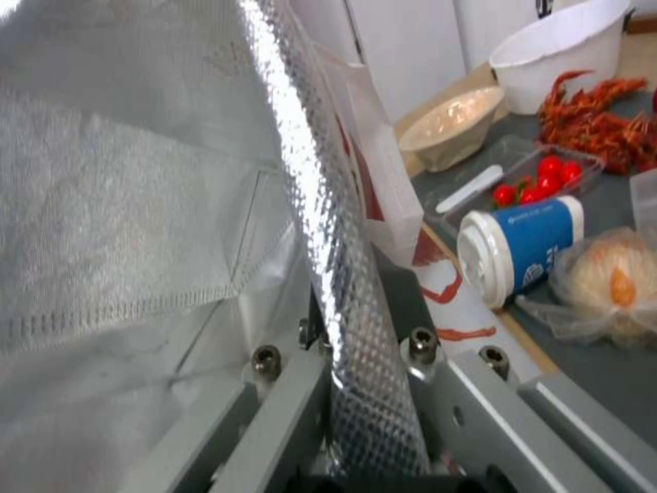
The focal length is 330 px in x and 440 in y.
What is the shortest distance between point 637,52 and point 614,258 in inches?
22.53

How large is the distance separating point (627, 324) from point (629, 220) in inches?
6.69

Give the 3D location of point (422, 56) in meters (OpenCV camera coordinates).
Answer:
(0.360, -0.563, 1.271)

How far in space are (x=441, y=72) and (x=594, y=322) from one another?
47.19 inches

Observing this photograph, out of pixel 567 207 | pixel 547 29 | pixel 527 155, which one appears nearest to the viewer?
pixel 567 207

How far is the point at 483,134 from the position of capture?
599 mm

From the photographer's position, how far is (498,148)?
631 millimetres

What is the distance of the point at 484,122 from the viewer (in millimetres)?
582

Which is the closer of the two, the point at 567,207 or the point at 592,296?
the point at 592,296

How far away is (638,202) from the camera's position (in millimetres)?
333

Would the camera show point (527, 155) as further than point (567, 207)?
Yes

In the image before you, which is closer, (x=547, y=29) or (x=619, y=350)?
(x=619, y=350)

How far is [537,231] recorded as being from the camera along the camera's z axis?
353 millimetres

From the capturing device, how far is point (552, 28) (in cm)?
69.3

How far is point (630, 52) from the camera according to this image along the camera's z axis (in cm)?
64.4

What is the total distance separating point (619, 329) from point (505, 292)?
92mm

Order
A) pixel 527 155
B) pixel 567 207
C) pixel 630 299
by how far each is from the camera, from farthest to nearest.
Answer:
pixel 527 155 → pixel 567 207 → pixel 630 299

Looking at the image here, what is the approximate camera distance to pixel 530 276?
352 millimetres

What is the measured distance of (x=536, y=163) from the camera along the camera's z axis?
0.519 m

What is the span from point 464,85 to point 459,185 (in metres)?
0.468

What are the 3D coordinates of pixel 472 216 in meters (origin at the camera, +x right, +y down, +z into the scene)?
(0.159, -0.029, 0.368)

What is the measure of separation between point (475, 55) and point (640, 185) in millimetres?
1119

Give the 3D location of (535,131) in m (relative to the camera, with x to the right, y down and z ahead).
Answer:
(0.382, -0.166, 0.609)
